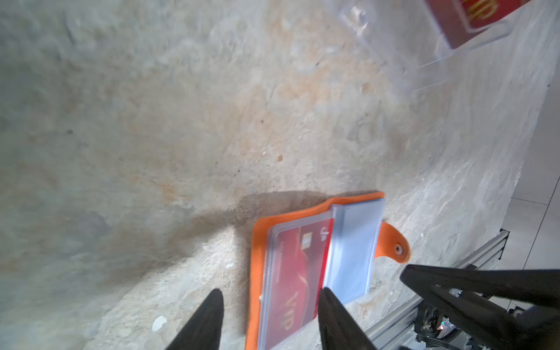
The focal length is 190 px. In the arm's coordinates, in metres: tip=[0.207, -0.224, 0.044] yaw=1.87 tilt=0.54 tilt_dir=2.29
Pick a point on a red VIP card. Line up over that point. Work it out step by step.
Red VIP card: pixel (302, 243)
Going straight down, the gripper lands at: (237, 254)
Error right in the picture ≈ 0.039 m
Error up in the picture ≈ 0.007 m
Picture right, in the arm's axes = (cos(yaw), sin(yaw)) = (cos(1.87), sin(1.87)) = (-0.295, 0.956)
Picture up, in the arm's axes = (-sin(yaw), cos(yaw)) = (-0.956, -0.295)
Move = error right × picture right + error up × picture up = 0.039 × (-0.295, 0.956) + 0.007 × (-0.956, -0.295) = (-0.018, 0.035) m
Goal = tip + move = (0.207, -0.224) + (-0.018, 0.035) = (0.189, -0.189) m
Distance to move = √((-0.018)² + 0.035²) = 0.039 m
Lined up before moving (within 0.02 m)? 0.039 ≥ 0.02, so no
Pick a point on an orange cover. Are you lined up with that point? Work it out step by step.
Orange cover: pixel (393, 247)
Going straight down, the gripper lands at: (237, 254)
Error right in the picture ≈ 0.160 m
Error up in the picture ≈ -0.032 m (measured in the arm's xy plane; from this camera angle, the point appears above the landing spot)
Picture right, in the arm's axes = (cos(yaw), sin(yaw)) = (cos(1.87), sin(1.87)) = (-0.295, 0.956)
Picture up, in the arm's axes = (-sin(yaw), cos(yaw)) = (-0.956, -0.295)
Move = error right × picture right + error up × picture up = 0.160 × (-0.295, 0.956) + (-0.032) × (-0.956, -0.295) = (-0.017, 0.162) m
Goal = tip + move = (0.207, -0.224) + (-0.017, 0.162) = (0.190, -0.062) m
Distance to move = √((-0.017)² + 0.162²) = 0.163 m
Lined up (within 0.02 m)? 0.163 ≥ 0.02, so no
